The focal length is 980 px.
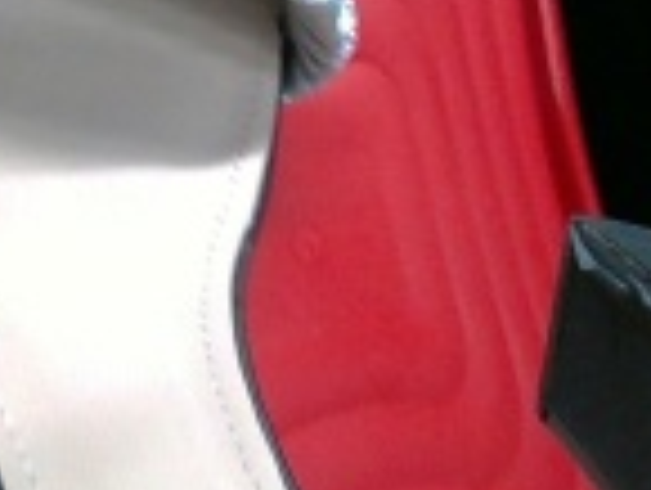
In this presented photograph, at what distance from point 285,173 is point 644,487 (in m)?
0.12

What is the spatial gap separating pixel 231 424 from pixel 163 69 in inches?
2.41

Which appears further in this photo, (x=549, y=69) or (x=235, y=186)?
(x=549, y=69)

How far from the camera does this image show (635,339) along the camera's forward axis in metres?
0.09

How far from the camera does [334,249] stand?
8.39 inches

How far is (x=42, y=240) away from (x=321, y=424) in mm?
89

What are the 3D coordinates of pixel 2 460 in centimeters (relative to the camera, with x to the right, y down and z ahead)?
(-3.6, 2.4, 10.5)

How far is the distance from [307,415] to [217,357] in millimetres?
61

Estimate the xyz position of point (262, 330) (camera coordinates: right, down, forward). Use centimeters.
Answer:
(-1.3, 1.7, 19.3)

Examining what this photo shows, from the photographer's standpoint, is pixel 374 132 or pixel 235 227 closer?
pixel 235 227

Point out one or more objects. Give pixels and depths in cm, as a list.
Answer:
- red tray [428, 204]: 24.4 cm
- sandal [83, 312]: 12.8 cm

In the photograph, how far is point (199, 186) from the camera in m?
0.16

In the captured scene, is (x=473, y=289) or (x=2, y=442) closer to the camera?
(x=2, y=442)

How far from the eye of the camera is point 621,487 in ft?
0.31

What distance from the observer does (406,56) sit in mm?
253

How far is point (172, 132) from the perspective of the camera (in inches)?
6.29

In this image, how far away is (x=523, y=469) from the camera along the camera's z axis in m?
0.24

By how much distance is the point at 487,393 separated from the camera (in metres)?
0.24
